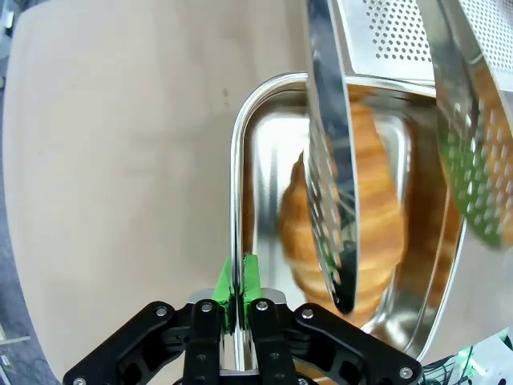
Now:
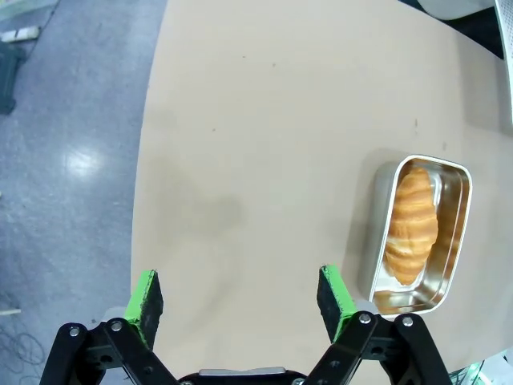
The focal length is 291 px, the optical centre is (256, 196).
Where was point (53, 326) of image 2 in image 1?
hidden
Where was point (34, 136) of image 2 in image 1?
hidden
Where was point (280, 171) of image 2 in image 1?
[89, 176]
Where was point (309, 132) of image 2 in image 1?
[107, 136]
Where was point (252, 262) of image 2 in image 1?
[88, 261]
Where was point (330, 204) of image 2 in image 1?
[139, 199]
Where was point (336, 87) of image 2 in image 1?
[126, 86]
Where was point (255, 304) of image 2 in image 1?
[103, 299]
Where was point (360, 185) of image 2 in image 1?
[165, 175]
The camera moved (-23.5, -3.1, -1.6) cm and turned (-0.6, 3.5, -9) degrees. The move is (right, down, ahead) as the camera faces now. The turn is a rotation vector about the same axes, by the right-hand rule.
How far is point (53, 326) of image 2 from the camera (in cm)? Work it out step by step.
Match in image 1: hidden, so can't triangulate
Depth by eye ≈ 114.3 cm
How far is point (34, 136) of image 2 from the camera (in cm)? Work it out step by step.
Match in image 1: hidden, so can't triangulate
Depth by eye ≈ 101.3 cm
